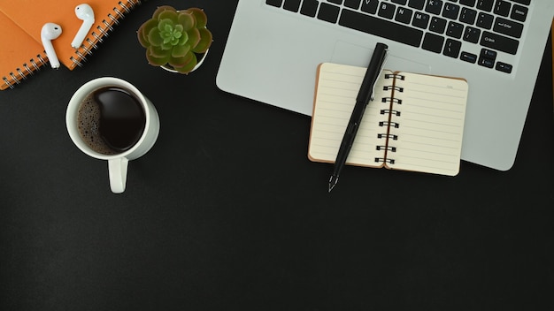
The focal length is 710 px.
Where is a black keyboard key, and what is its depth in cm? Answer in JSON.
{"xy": [380, 27], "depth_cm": 77.4}
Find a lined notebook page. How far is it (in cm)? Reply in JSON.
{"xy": [340, 114], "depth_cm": 76.7}
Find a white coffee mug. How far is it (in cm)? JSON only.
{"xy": [122, 156], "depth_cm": 71.3}
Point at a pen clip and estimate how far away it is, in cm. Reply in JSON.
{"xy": [379, 74], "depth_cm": 76.5}
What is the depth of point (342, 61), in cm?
77.9
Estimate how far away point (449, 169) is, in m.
0.769
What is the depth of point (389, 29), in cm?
77.4
